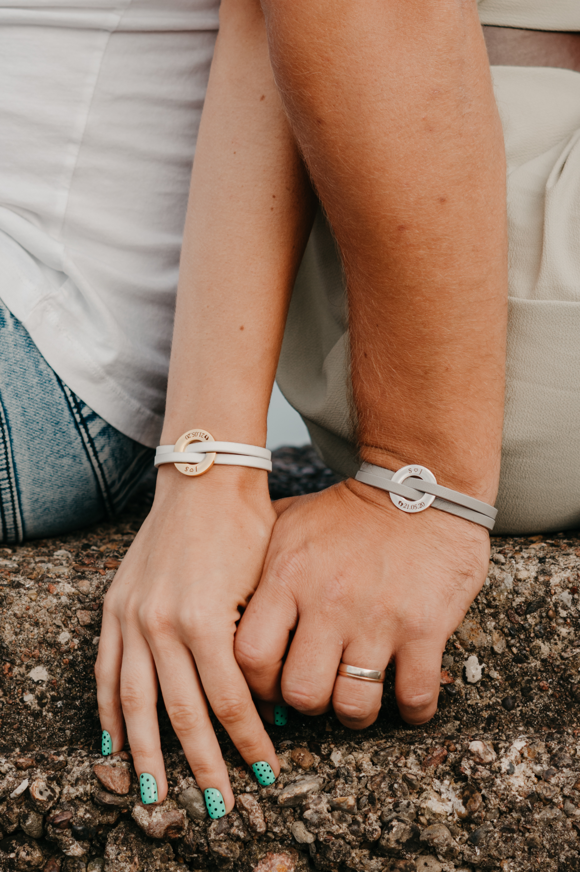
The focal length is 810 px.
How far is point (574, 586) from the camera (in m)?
0.418
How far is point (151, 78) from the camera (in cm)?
46.2
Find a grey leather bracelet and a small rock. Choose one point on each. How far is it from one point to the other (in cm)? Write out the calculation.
Grey leather bracelet: at (425, 493), depth ≈ 38.6 cm
Small rock: at (160, 820), depth ≈ 35.9 cm
Difference in the image plane ≈ 18.8 cm
Depth difference = 38.6 - 35.9 = 2.7 cm
Distance = √(difference in the image plane² + depth difference²) = √(18.8² + 2.7²) = 19.0 cm
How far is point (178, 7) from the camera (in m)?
0.458
